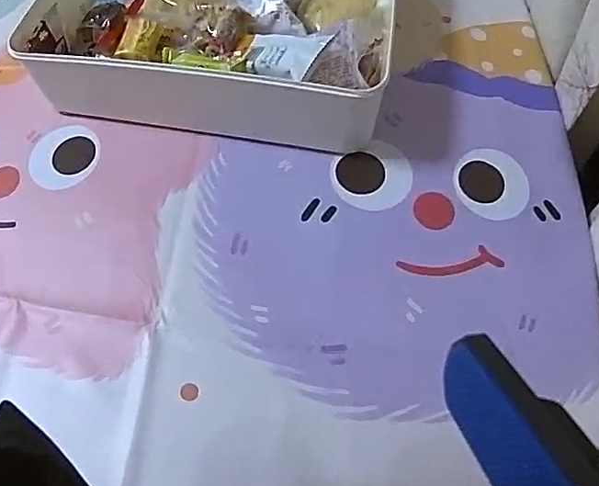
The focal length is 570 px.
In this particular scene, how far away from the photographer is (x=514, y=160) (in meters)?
0.449

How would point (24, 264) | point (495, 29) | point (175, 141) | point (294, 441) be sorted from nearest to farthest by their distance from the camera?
1. point (294, 441)
2. point (24, 264)
3. point (175, 141)
4. point (495, 29)

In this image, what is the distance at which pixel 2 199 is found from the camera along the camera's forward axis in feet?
1.432

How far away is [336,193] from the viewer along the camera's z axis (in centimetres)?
43.7

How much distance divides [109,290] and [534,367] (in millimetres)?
315

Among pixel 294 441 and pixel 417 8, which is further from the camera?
pixel 417 8

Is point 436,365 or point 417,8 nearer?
point 436,365

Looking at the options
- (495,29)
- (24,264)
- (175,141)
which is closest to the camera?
(24,264)

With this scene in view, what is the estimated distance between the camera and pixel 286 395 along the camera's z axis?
0.369 meters

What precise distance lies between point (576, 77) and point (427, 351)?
0.263m

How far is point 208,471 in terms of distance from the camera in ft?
1.134

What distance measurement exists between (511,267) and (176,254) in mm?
252

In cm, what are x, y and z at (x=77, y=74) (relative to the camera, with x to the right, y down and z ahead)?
(-17.5, -13.3, 40.9)

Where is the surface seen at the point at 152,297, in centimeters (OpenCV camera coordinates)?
(-10.6, 4.1, 39.9)

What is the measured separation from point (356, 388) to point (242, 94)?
222 mm

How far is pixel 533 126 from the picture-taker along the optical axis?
18.27 inches

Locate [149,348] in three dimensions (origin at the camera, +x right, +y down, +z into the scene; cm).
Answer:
(-10.3, 7.6, 38.2)

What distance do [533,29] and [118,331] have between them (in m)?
0.486

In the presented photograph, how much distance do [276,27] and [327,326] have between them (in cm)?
25.8

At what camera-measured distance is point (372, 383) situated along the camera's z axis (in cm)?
37.2

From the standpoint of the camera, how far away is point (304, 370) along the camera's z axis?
0.376 meters

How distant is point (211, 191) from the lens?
1.435 ft

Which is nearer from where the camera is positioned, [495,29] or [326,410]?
[326,410]
